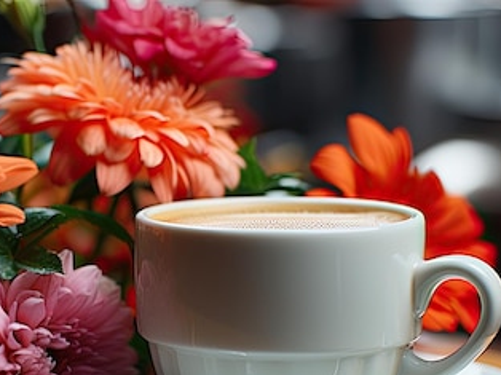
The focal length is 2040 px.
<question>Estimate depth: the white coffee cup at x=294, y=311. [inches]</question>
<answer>23.0in</answer>
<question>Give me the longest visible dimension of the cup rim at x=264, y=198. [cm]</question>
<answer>8.6cm</answer>
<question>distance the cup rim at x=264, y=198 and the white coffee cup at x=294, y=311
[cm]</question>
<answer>7.4cm</answer>
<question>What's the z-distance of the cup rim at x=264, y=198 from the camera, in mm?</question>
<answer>650mm</answer>
